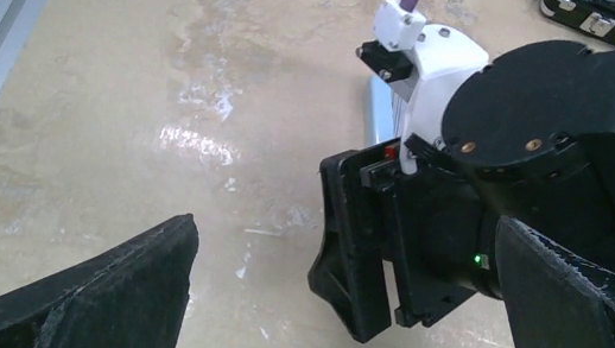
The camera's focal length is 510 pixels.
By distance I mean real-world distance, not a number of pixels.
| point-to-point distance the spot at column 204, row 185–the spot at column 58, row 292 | 29.7 cm |
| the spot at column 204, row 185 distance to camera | 39.1 cm |
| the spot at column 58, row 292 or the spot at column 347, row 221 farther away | The spot at column 347, row 221 |
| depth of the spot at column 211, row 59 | 42.7 cm |
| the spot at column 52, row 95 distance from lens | 39.8 cm |
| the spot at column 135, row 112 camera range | 40.2 cm |
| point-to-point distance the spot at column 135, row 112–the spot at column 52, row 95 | 5.9 cm |
